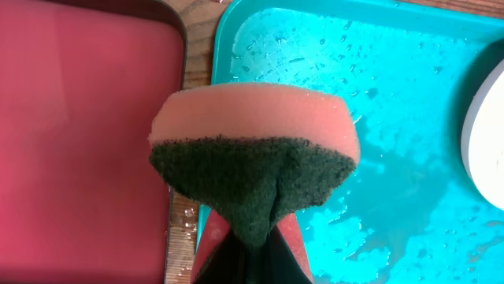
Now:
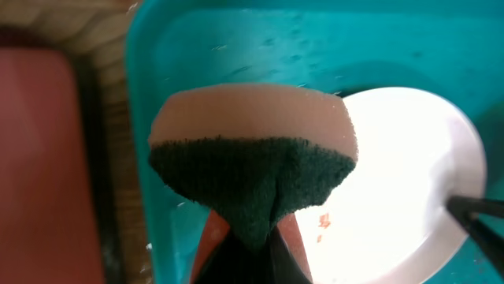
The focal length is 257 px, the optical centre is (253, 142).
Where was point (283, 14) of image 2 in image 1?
[337, 21]
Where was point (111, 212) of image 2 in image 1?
hidden
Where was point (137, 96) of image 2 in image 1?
[216, 68]
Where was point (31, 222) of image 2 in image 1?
[110, 158]
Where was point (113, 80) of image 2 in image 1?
[197, 53]
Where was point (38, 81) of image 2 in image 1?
[142, 46]
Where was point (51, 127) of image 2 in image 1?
[143, 83]
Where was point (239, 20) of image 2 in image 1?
[302, 21]
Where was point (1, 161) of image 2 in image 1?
[101, 105]
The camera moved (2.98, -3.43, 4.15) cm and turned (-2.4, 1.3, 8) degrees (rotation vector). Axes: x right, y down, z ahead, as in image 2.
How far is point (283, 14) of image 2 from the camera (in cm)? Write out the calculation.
Match in image 1: (337, 21)
Lens distortion: small
With the camera's turn undone = (337, 21) rotated by (2.4, -1.3, -8) degrees = (314, -2)
Parallax in x = 314 - 283 = 31 px
Pixels from centre = 314 - 253 = 61 px
Depth = (focal length * move right - pixels from centre * move ahead) / parallax = (257 * 2.98 - 61 * 4.15) / 31 = (765.86 - 253.15) / 31 = 512.71 / 31 = 16.5 cm
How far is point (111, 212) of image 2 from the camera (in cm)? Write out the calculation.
Match in image 1: hidden, so can't triangulate
Depth by eye ~ 18.8 cm
